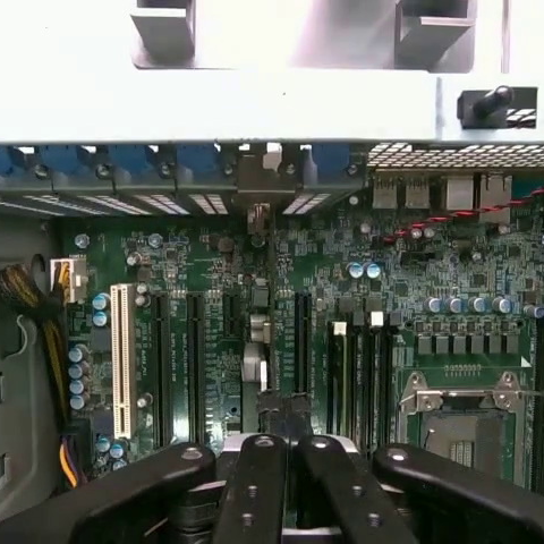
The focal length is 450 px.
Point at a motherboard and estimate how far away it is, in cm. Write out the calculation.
Location: (360, 312)
Edges: (69, 332), (542, 332)
Size in pixels = 542 - 69 = 473 px
Physical size ≈ 27.2 cm
Distance from the camera = focal length · physical size / size in pixels = 450 · 27.2 / 473 = 25.9 cm
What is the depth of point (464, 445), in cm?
25.9
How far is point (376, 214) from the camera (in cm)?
24.8
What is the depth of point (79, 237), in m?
0.25
